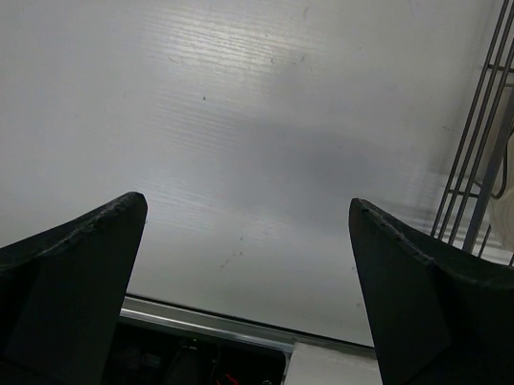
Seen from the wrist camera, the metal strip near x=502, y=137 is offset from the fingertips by 16.7cm right.
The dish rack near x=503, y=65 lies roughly 29.6cm from the fingertips.
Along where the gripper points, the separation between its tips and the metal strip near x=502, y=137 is 9.0cm.
